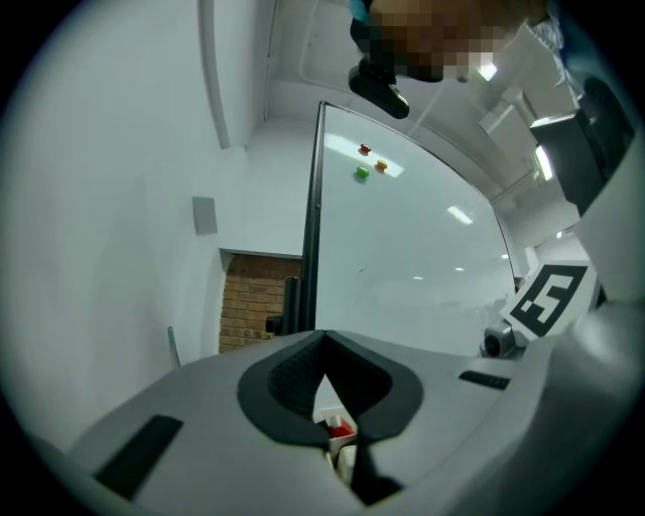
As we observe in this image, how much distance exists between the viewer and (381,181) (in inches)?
11.54

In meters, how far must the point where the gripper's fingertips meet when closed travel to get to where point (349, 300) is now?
0.09

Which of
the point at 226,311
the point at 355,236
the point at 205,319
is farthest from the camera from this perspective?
the point at 226,311

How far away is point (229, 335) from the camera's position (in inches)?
31.95

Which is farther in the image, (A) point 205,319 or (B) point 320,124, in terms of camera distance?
(A) point 205,319

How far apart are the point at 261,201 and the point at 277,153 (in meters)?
0.54

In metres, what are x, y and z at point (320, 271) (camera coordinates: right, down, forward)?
(-0.003, 0.018, 0.196)

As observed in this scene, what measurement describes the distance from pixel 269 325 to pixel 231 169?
1.08 meters

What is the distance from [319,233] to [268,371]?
181mm

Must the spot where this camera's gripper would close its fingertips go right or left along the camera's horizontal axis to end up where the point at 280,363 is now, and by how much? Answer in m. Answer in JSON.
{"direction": "left", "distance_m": 0.027}

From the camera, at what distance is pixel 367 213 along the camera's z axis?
0.25 meters

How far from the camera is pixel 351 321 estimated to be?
0.616ft

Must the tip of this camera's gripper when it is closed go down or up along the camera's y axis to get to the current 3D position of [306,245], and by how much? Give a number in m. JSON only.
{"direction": "up", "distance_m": 0.070}

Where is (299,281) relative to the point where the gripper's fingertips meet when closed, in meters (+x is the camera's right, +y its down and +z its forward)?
(-0.036, -0.026, 0.065)

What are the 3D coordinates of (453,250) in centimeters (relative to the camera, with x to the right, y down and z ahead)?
(31.4, -1.9, 30.3)

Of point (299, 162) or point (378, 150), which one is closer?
point (378, 150)

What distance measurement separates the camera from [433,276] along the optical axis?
0.26 metres

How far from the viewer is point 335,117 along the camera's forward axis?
34.4cm

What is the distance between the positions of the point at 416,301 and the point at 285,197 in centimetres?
106.0

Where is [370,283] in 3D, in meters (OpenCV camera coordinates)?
(0.068, 0.037, 0.212)

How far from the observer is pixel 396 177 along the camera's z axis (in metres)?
0.32

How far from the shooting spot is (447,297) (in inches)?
9.98

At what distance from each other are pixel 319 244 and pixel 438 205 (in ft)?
1.21

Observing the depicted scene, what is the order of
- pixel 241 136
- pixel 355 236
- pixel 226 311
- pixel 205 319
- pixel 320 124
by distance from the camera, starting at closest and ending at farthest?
pixel 355 236 < pixel 320 124 < pixel 205 319 < pixel 226 311 < pixel 241 136

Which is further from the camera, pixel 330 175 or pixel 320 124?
pixel 320 124

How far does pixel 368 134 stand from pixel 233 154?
98.4 cm

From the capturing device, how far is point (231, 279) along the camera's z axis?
36.12 inches
